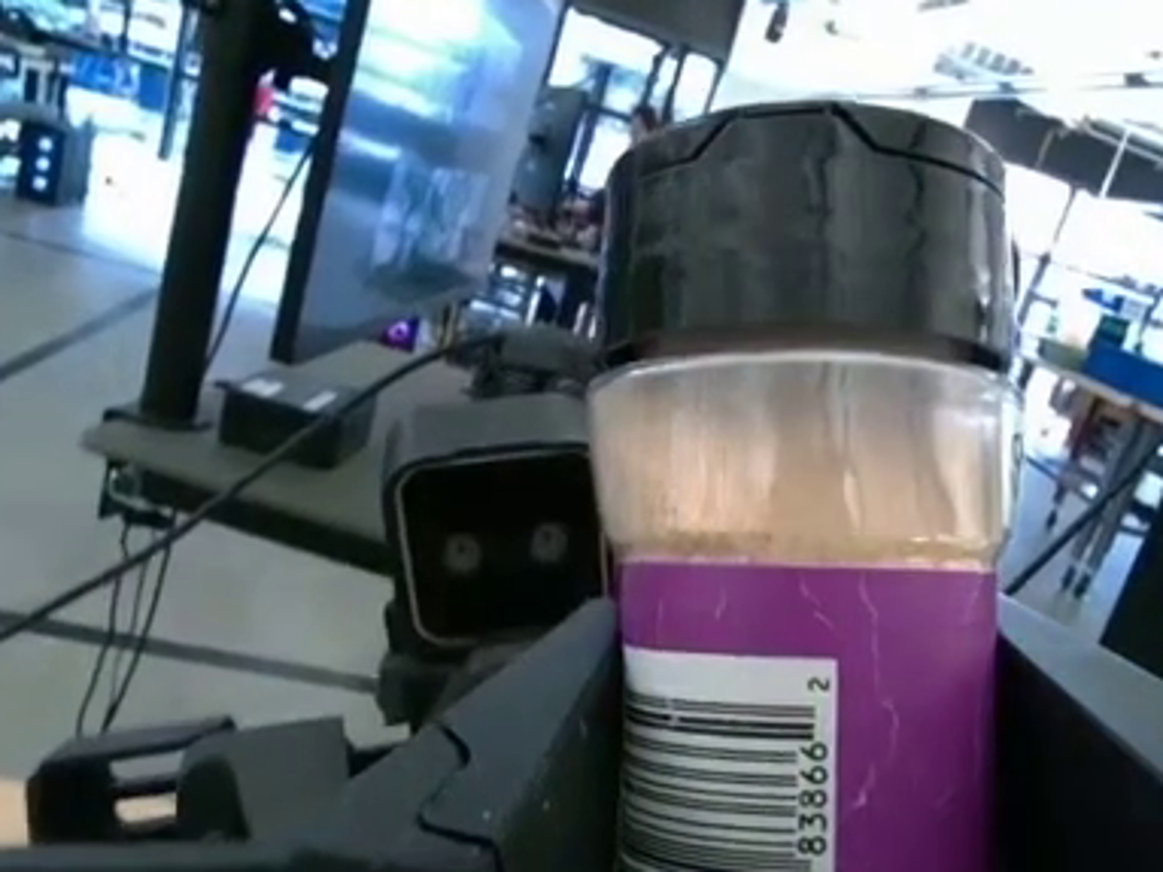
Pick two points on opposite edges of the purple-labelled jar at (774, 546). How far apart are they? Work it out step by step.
Real size ≈ 3.9 cm
Opposite edges: (605, 546), (1003, 546)
Size in pixels = 1003 − 605 = 398 px
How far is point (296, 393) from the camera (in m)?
0.908
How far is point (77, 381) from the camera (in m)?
3.491
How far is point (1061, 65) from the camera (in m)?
4.431
